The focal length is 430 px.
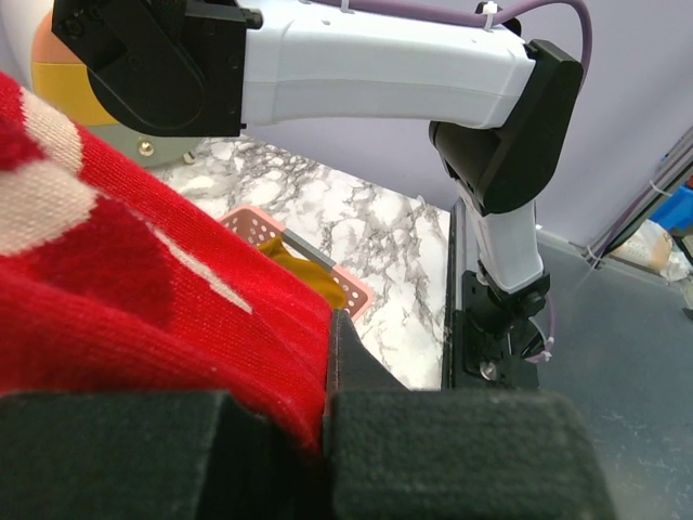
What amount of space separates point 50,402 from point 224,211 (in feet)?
2.11

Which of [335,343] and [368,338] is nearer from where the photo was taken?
[335,343]

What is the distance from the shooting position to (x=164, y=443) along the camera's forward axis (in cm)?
3.1

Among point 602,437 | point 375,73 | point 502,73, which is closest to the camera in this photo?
point 375,73

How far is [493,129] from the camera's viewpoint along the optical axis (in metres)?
0.30

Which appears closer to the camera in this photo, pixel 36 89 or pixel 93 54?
pixel 93 54

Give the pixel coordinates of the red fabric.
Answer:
(130, 293)

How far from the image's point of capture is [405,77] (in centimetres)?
23.7

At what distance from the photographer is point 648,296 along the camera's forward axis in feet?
2.71

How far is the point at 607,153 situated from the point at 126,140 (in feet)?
2.54

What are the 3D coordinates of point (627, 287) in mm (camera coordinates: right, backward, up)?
(544, -825, -44)

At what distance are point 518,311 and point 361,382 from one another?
0.52m

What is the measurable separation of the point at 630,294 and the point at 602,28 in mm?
480

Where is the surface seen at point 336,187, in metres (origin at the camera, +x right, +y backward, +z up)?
(-0.025, -0.773, 0.141)

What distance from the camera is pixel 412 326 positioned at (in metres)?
0.60

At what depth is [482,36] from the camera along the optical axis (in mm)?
253

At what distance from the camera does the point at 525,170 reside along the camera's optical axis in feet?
1.02

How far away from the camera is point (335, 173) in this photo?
0.80 m
